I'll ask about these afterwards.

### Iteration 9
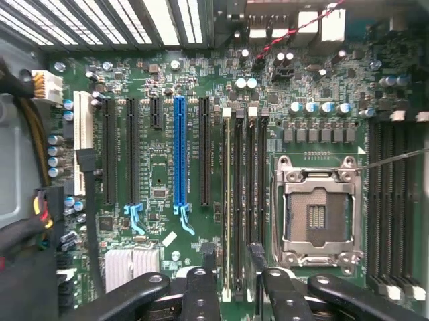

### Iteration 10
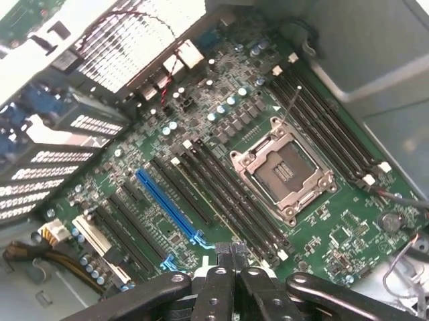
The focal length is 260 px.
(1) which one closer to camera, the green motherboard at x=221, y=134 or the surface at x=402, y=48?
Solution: surface at x=402, y=48
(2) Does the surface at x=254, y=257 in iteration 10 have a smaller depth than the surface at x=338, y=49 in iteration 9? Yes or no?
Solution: no
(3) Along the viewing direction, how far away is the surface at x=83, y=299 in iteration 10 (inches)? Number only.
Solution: 10.4
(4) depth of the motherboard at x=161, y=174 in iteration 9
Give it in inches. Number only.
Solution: 9.0
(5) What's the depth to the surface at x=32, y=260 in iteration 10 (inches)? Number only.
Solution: 9.5
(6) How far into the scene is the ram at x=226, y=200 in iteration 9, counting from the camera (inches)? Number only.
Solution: 8.9
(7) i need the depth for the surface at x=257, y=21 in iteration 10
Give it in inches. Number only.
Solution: 10.9
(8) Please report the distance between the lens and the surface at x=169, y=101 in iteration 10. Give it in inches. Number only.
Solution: 11.0
